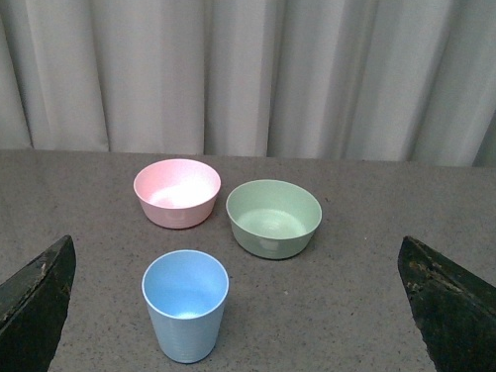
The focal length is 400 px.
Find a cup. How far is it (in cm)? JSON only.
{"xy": [186, 282], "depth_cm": 40.0}
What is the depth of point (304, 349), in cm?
38.1
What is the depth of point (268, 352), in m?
0.379
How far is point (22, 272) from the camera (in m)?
0.083
